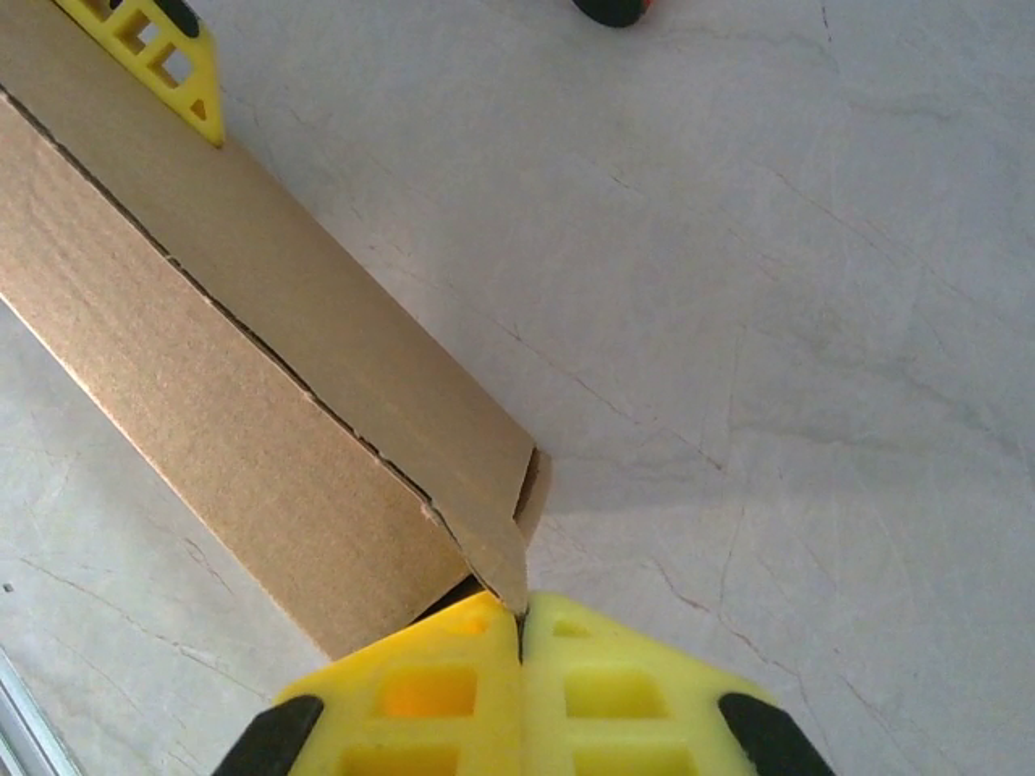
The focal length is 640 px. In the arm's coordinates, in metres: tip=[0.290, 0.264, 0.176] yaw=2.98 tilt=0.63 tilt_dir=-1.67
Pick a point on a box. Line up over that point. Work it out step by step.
Box: pixel (308, 419)
Going straight down, the gripper lands at: (538, 547)
Offset right in the image ≈ -0.036 m
Offset up in the image ≈ 0.033 m
Image right, in the arm's axes = (cos(yaw), sin(yaw)) = (cos(2.98), sin(2.98)) = (-0.987, 0.161)
Image up, in the arm's axes = (-sin(yaw), cos(yaw)) = (-0.161, -0.987)
Move = offset right × image right + offset up × image up = -0.036 × (-0.987, 0.161) + 0.033 × (-0.161, -0.987) = (0.030, -0.038) m
New position = tip + move = (0.290, 0.264) + (0.030, -0.038) = (0.320, 0.226) m
Distance to move = √(0.030² + (-0.038)²) = 0.048 m
Already lined up (within 0.02 m)? 0.048 ≥ 0.02, so no
